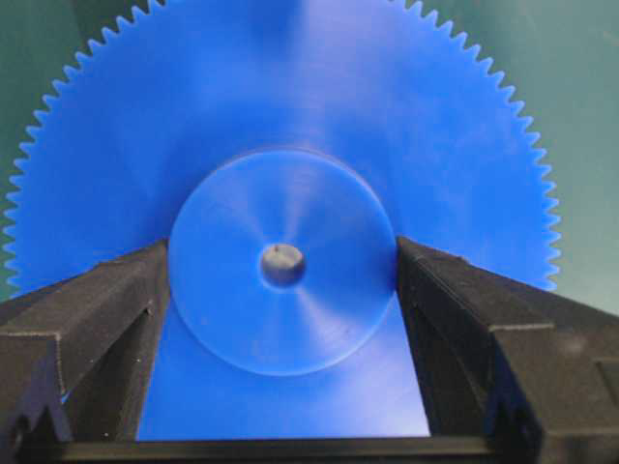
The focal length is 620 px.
the surface at <562, 191> depth: 25 cm.
depth of the surface at <567, 94>: 24 cm.
how much farther the surface at <580, 167> is than the surface at <102, 433>: 12 cm.
which farther the surface at <98, 432> vs the surface at <603, 216>: The surface at <603, 216>.
the surface at <595, 91> depth estimate: 23 cm.
measured distance the surface at <567, 94> to the surface at <102, 433>: 20 cm.
the surface at <98, 432>–the surface at <603, 216> distance: 21 cm.
